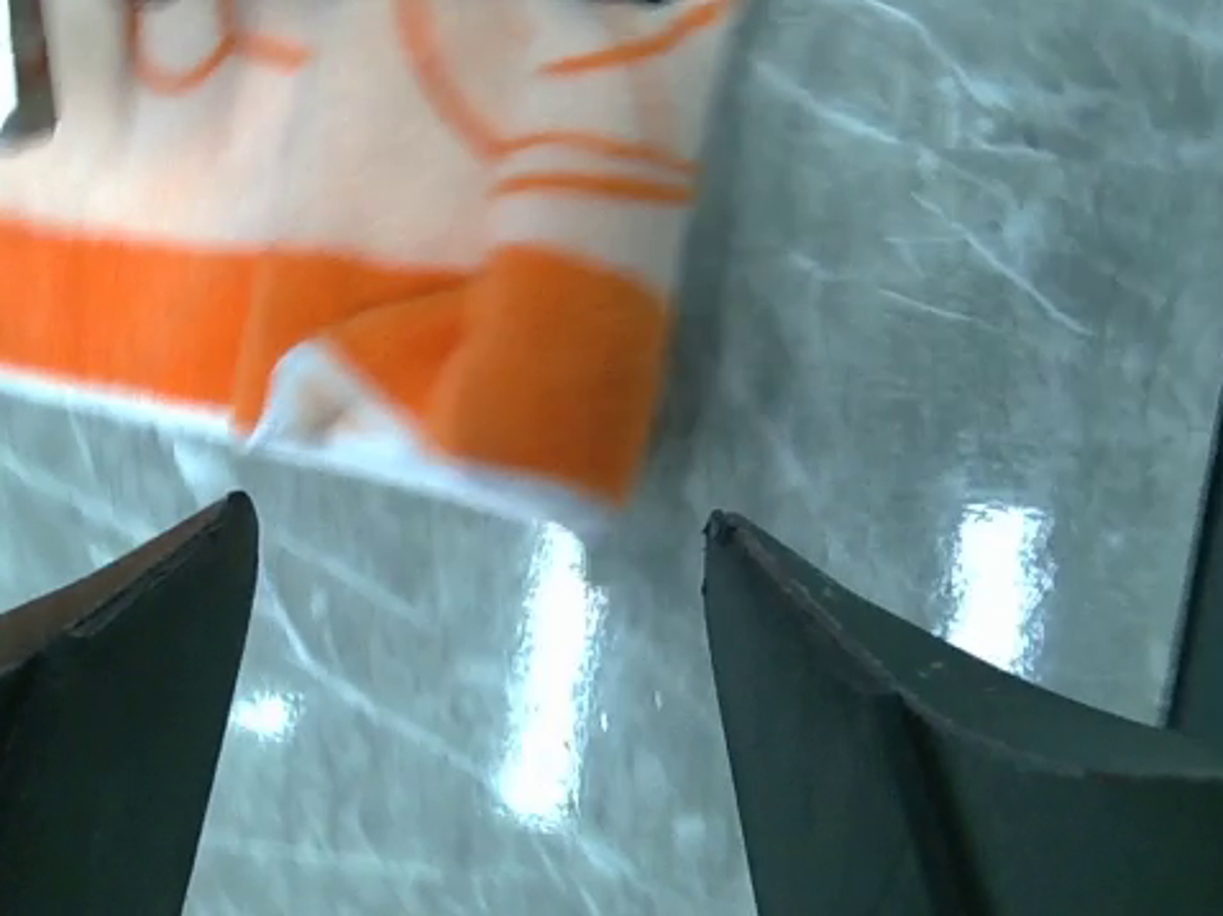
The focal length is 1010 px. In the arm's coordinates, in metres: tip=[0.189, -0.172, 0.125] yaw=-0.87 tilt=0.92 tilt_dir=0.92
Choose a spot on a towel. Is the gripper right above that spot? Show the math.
Towel: at (349, 213)
Where the gripper would land: (594, 494)
Gap right in the image ≈ -0.065 m
Gap up in the image ≈ 0.068 m
Image right, in the arm's axes = (cos(yaw), sin(yaw)) = (cos(-0.87), sin(-0.87)) = (0.645, -0.764)
Image up, in the arm's axes = (-sin(yaw), cos(yaw)) = (0.764, 0.645)
Move = gap right × image right + gap up × image up = -0.065 × (0.645, -0.764) + 0.068 × (0.764, 0.645) = (0.010, 0.094) m
Target = tip + move = (0.189, -0.172) + (0.010, 0.094) = (0.199, -0.078) m
Length of the move = √(0.010² + 0.094²) = 0.095 m
Lined up (within 0.02 m)? 0.095 ≥ 0.02, so no
